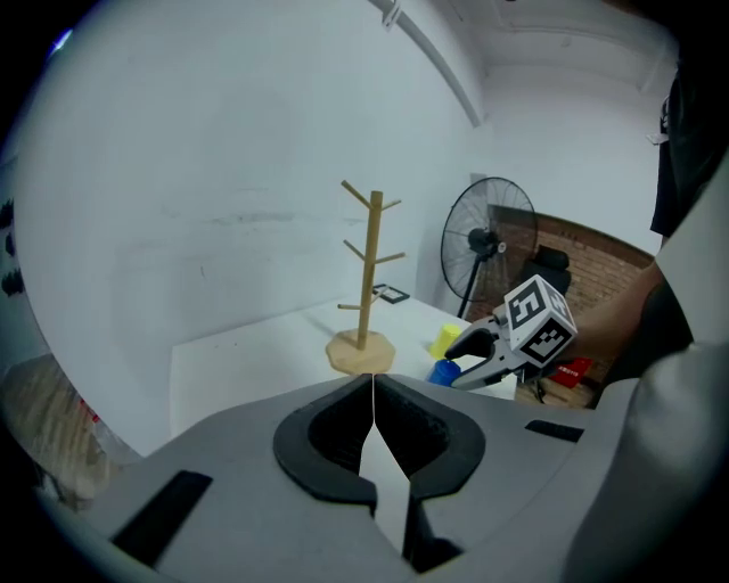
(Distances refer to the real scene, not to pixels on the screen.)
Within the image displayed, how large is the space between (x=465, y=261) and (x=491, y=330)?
0.994 meters

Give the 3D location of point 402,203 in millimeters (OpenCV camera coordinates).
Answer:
(155, -413, 738)

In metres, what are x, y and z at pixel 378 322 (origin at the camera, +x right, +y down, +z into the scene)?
(0.030, 0.096, 0.528)

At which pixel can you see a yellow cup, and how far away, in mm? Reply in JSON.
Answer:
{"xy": [445, 337], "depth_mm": 381}

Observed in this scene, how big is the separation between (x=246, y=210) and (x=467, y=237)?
121.1cm

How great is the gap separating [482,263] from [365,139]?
3.480ft

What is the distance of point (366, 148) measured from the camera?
503 mm

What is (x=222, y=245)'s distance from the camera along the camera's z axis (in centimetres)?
32.7

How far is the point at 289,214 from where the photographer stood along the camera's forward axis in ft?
1.387

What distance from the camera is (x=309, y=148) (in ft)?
1.251

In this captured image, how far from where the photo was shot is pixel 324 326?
1.564 ft

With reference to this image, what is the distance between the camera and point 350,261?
63.4cm

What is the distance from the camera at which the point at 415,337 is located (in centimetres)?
47.4

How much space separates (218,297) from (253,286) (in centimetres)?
9.7

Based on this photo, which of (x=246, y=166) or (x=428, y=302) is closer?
(x=246, y=166)

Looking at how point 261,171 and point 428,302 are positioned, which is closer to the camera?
point 261,171

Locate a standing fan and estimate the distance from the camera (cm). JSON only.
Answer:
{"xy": [489, 245], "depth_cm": 90.6}

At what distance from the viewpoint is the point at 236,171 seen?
11.29 inches

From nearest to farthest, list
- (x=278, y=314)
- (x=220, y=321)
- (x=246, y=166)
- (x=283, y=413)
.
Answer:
(x=283, y=413)
(x=246, y=166)
(x=220, y=321)
(x=278, y=314)
